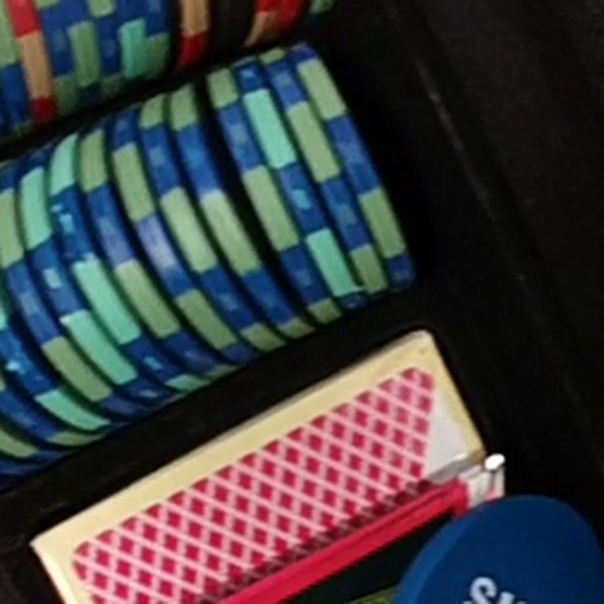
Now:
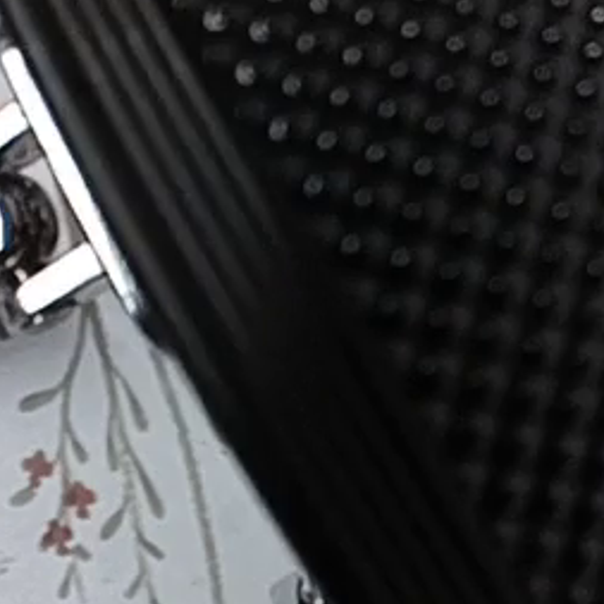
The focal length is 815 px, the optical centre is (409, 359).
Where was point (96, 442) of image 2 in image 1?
out of view
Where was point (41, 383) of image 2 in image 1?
out of view
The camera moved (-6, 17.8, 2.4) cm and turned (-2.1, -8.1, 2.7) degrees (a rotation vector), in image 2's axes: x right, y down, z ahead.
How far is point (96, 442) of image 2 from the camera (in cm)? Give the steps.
Match in image 1: out of view, so can't triangulate
Estimated depth ≈ 8.9 cm
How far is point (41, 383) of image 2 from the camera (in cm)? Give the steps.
Match in image 1: out of view, so can't triangulate
Estimated depth ≈ 8.8 cm
